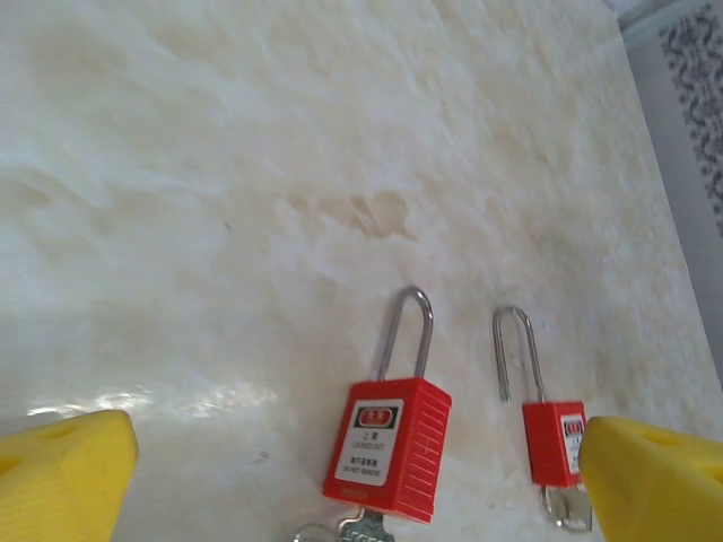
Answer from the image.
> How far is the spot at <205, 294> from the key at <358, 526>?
Roughly 3.8 inches.
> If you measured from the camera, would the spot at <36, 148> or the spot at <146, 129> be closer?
The spot at <36, 148>.
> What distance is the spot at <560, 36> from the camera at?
Roughly 19.2 inches.
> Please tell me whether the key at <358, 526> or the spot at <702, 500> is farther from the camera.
The key at <358, 526>.
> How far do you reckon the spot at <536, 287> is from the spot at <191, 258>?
Roughly 9.6 inches.
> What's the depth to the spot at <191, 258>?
Roughly 6.1 inches.
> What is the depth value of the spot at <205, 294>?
Roughly 6.1 inches.
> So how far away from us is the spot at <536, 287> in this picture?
Roughly 12.3 inches.
